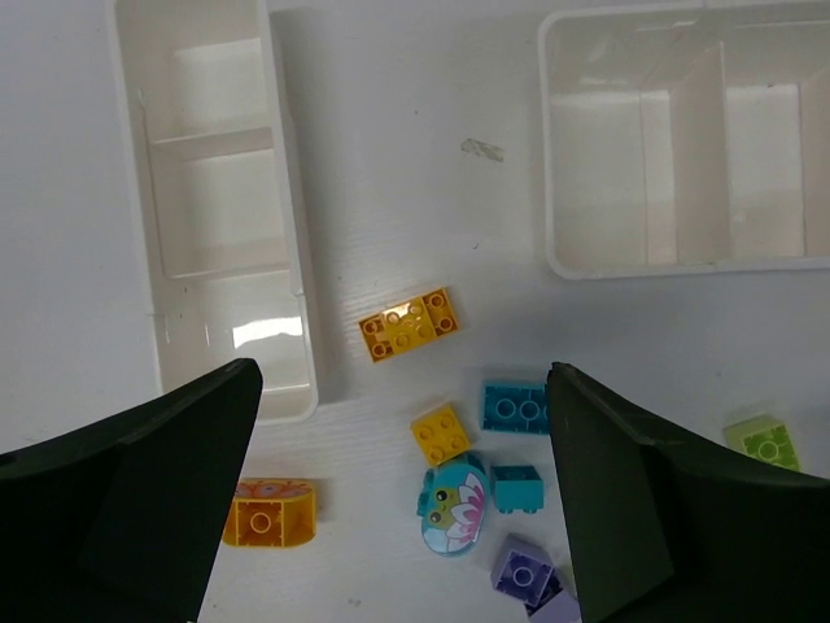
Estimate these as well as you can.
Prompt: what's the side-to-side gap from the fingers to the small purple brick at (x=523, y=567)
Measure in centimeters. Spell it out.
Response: Right by eight centimetres

